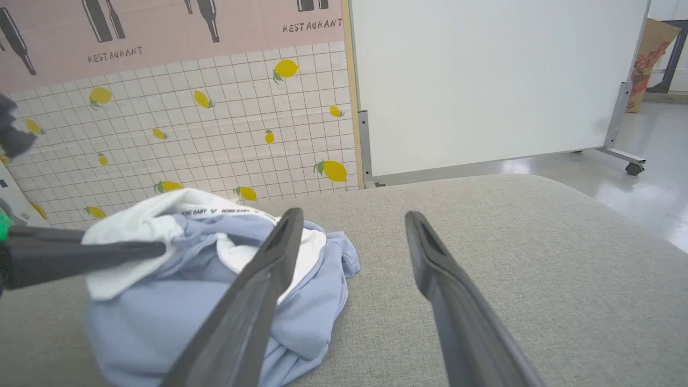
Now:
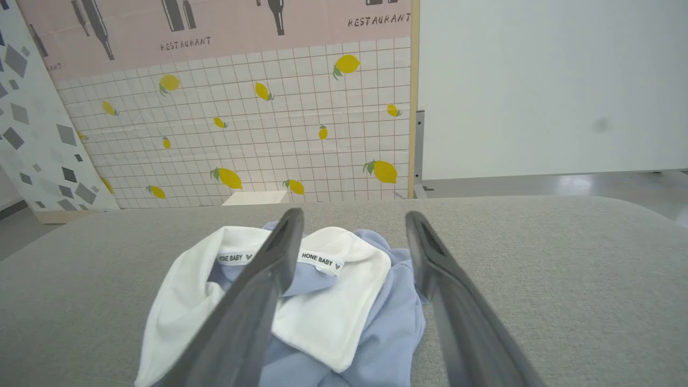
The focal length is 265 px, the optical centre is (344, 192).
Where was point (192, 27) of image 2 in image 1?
[121, 37]
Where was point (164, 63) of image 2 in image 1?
[93, 75]
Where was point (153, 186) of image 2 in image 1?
[91, 207]
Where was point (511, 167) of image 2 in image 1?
[450, 157]
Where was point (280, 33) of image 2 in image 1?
[215, 40]
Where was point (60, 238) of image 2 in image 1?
out of view
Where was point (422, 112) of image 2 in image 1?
[365, 111]
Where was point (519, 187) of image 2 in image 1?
[460, 175]
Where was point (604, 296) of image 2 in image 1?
[502, 252]
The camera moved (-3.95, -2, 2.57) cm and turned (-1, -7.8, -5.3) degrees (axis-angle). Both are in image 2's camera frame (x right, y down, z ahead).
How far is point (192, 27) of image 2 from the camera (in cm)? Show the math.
Match in image 1: (121, 37)
Lens distortion: too large to triangulate
Depth by eye: about 78.5 cm
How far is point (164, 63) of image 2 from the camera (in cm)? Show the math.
Match in image 1: (93, 75)
Lens distortion: too large to triangulate
Depth by eye: about 84.0 cm
